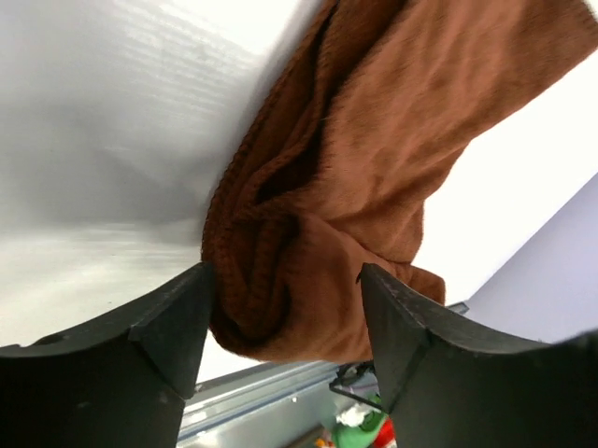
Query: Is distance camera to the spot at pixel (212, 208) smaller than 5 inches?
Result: nope
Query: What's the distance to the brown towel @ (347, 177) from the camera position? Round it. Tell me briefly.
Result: Looks like 7 inches.
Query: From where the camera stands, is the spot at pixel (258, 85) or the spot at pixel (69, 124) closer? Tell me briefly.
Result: Looks like the spot at pixel (69, 124).
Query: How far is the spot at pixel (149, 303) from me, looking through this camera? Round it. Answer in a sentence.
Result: It's 4 inches away.
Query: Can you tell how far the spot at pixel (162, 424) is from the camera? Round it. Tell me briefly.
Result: Approximately 4 inches.
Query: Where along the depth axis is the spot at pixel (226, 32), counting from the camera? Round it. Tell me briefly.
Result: Somewhere near 5 inches.
